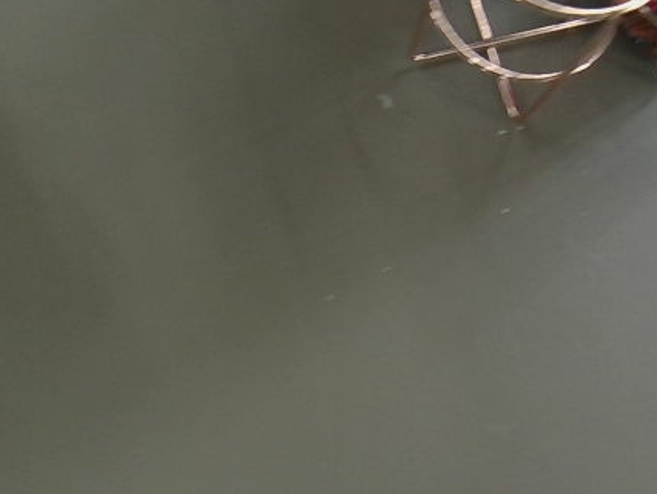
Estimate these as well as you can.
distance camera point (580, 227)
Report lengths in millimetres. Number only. 358
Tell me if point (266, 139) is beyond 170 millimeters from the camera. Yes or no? yes
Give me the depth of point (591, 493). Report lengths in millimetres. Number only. 334
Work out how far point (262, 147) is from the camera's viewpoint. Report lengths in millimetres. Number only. 357
